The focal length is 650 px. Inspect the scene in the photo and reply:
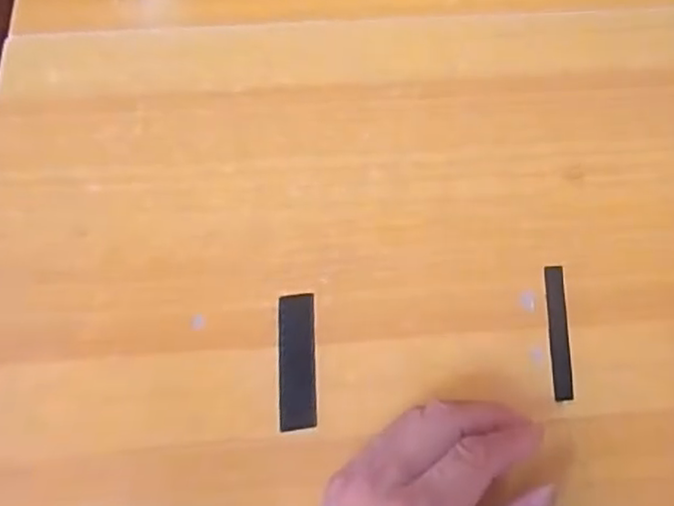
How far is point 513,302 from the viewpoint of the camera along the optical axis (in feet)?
1.19

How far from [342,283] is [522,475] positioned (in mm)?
137

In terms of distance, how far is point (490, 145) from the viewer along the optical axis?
383mm

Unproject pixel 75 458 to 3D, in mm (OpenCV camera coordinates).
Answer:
(-129, 101, 388)

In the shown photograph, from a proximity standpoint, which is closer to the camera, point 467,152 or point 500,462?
point 500,462

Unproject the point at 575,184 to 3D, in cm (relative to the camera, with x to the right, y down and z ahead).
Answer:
(14.1, -4.0, 36.8)

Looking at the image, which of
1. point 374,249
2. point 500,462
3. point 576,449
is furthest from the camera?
point 374,249

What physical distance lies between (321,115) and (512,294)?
6.29 inches

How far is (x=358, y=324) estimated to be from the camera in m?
0.37

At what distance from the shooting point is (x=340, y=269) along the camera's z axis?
381 mm

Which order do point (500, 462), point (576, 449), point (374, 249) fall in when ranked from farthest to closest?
point (374, 249)
point (576, 449)
point (500, 462)

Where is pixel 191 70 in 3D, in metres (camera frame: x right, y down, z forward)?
(-0.091, -0.118, 0.426)

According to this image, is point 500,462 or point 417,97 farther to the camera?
point 417,97

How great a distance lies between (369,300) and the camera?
375 mm

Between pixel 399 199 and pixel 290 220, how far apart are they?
0.213 feet

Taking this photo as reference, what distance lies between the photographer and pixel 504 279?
36.7 centimetres

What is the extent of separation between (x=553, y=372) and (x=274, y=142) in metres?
0.21

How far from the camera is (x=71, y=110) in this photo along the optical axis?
424mm

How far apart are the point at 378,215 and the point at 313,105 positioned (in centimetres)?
8.4

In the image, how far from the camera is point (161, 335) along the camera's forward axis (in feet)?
1.28

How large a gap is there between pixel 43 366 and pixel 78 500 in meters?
0.07

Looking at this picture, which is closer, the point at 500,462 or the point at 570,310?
the point at 500,462

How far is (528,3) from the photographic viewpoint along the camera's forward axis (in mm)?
392
